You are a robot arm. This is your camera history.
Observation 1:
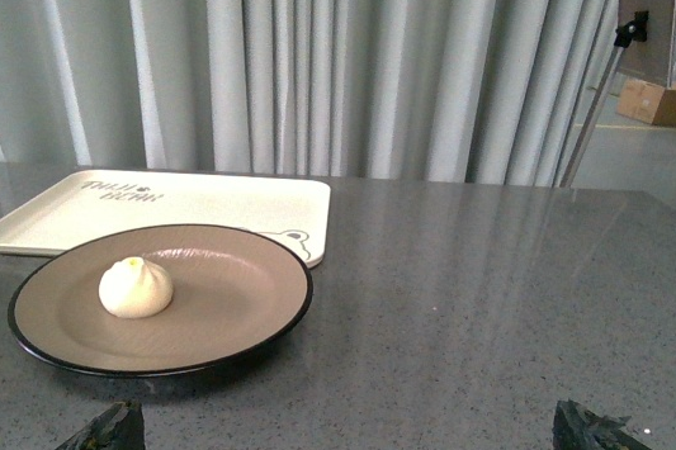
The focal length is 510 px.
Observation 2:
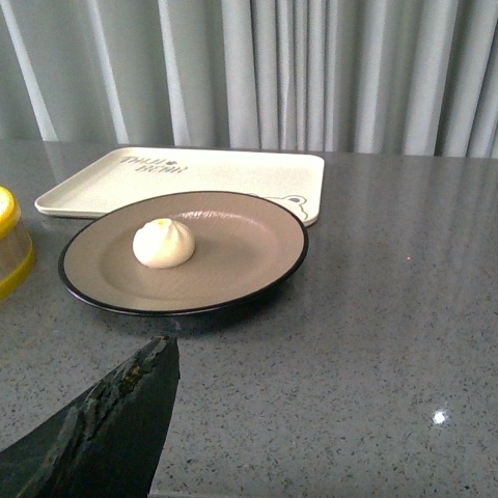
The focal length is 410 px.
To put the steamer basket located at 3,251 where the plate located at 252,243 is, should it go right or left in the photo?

right

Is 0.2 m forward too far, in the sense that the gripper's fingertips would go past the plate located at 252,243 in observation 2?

no

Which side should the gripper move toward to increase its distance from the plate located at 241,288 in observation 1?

right

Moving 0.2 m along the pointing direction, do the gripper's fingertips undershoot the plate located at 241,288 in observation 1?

yes

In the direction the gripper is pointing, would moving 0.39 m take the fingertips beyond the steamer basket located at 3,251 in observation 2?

yes

